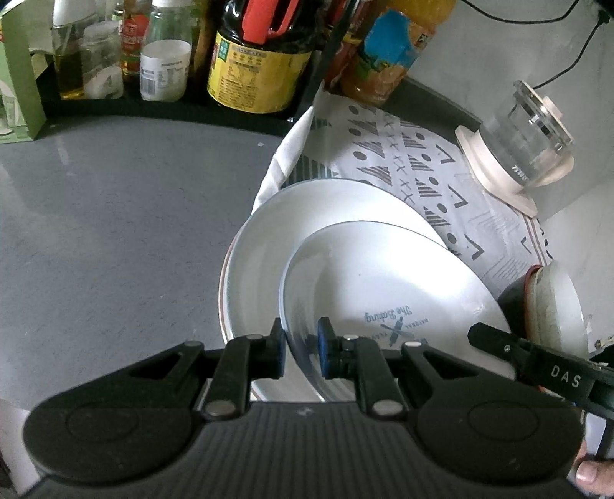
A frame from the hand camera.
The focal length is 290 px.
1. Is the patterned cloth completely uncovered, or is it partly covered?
The patterned cloth is partly covered by the white dishes.
2. If you stretched a string from the grey desk @ (x=115, y=215) straight to the printed plate @ (x=388, y=292), how long would it be?
Best guess: 9.2 in.
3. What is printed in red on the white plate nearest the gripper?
The printing on that plate is blue rather than red.
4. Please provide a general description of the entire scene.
A black gripper reaches over a grey surface on which white dishes rest partly on a patterned cloth. Bottles and jars stand on a dark rack along the far edge. A clear glass vessel with a pale base and handle is at the upper right.
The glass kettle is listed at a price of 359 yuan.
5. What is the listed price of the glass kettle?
359 yuan.
6. Depth reading at the larger white plate @ (x=269, y=246)?
It's about 7.3 in away.
7. From the camera's point of view, which is nearer: the patterned cloth @ (x=422, y=169) or the grey desk @ (x=115, y=215)?
The nearer one is the grey desk.
